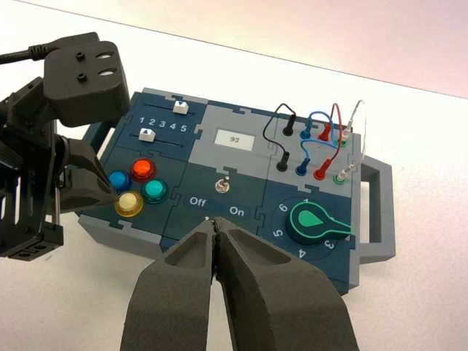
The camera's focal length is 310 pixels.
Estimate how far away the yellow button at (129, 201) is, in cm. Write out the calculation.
Actual size ≈ 2.9 cm
Opposite edges: (129, 191), (129, 216)
Size in pixels = 216 - 191 = 25 px
Depth = focal length * actual size / size in pixels = 310 * 2.9 / 25 = 36.0 cm
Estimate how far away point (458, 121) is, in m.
0.526
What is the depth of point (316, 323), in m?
0.070
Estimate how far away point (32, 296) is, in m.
0.400
